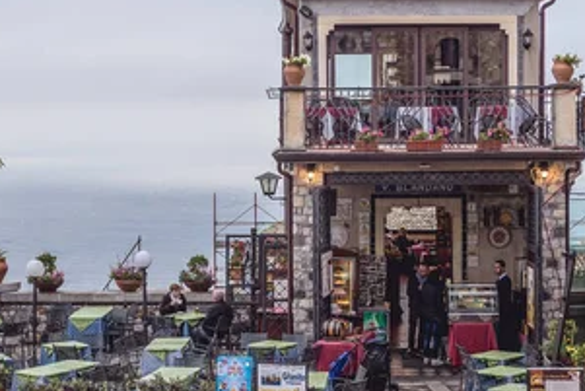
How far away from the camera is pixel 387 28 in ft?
84.5

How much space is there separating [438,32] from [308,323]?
21.5ft

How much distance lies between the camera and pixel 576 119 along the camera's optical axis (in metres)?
23.6

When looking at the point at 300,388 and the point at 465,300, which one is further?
the point at 465,300

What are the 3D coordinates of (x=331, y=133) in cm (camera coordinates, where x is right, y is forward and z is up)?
(74, 2391, 119)

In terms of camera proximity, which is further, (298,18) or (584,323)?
(584,323)

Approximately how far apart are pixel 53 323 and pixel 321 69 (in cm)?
753

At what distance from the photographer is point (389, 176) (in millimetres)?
23908

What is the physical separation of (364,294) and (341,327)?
3.23 meters

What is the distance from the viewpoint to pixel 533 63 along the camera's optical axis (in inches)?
1002

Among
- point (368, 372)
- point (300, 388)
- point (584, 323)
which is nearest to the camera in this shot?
point (300, 388)

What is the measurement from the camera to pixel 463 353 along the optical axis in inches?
794

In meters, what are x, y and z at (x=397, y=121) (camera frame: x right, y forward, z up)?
(2.02, 24.07, 1.42)

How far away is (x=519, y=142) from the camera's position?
2386 centimetres

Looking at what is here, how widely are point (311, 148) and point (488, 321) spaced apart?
4607mm

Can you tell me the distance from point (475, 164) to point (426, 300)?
2.80m

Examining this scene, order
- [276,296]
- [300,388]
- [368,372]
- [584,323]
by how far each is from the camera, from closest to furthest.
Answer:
[300,388] < [368,372] < [276,296] < [584,323]

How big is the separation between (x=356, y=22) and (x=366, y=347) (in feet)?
24.5

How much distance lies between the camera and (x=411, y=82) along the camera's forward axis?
2568 cm

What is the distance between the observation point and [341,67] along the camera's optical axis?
25.8 meters

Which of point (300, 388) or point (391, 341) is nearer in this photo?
point (300, 388)

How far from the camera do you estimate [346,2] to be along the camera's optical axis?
25.7 meters

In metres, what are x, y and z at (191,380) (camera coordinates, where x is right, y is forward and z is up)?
(-1.49, 18.47, -2.72)
